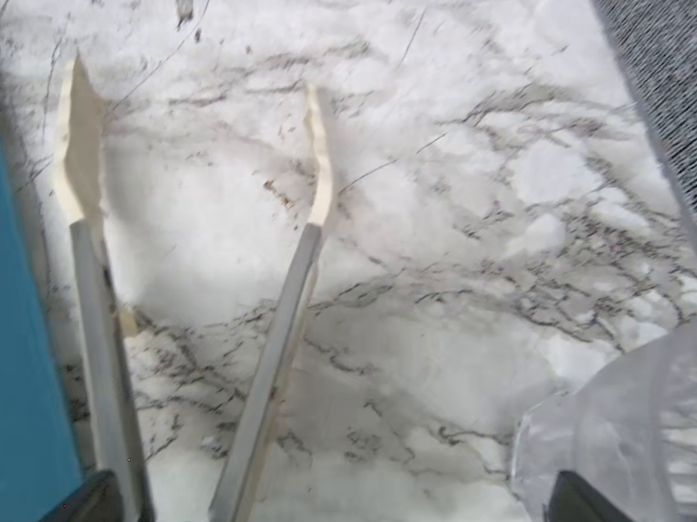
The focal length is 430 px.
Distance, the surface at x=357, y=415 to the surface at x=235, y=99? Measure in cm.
approximately 16.6 cm
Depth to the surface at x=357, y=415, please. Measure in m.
approximately 0.183 m
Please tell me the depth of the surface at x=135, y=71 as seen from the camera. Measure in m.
approximately 0.231 m
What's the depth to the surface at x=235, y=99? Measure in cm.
approximately 23.5 cm
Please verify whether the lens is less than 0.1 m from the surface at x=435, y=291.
nope
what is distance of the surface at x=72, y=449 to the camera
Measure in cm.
approximately 15.1 cm
